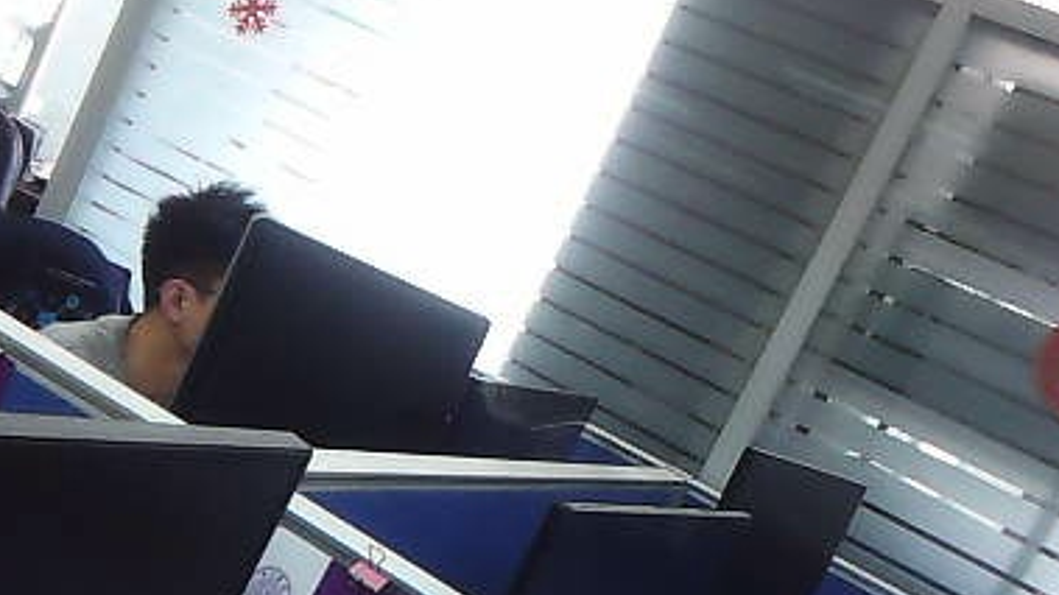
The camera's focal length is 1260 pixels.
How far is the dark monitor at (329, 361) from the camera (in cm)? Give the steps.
Real size: about 27.5 cm
Opposite edges: (217, 314), (451, 413)
Apparent size = sqrt((451 - 217)^2 + (413 - 314)^2) = 254 px
Distance from the camera = focal length * real size / apparent size = 1260 * 27.5 / 254 = 136.4 cm
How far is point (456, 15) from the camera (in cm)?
215.5
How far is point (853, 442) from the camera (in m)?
1.89
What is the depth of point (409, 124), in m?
2.18
